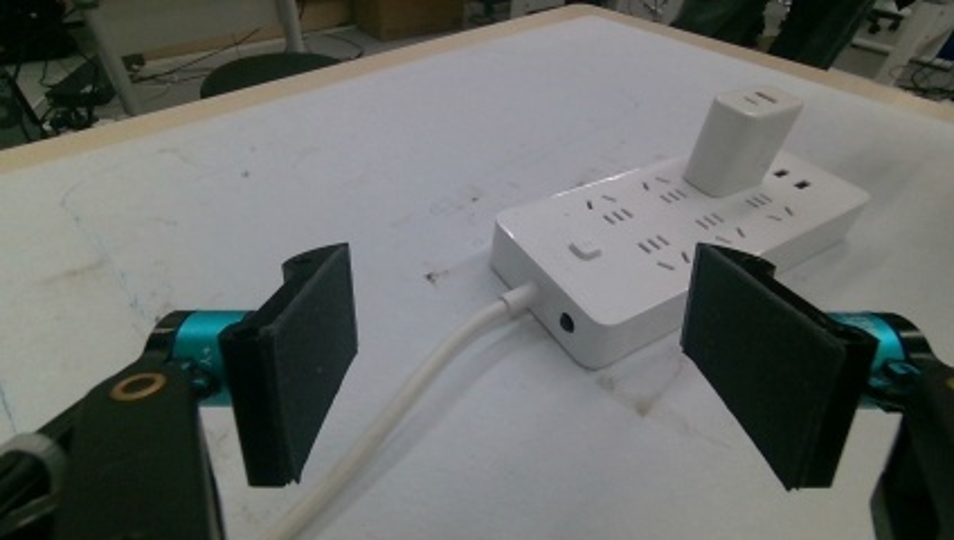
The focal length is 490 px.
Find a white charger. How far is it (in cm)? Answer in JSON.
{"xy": [752, 113], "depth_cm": 24.2}
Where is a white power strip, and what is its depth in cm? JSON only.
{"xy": [601, 241], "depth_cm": 23.6}
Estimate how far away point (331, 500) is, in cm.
16.8
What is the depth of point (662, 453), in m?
0.188
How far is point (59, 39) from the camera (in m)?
2.046
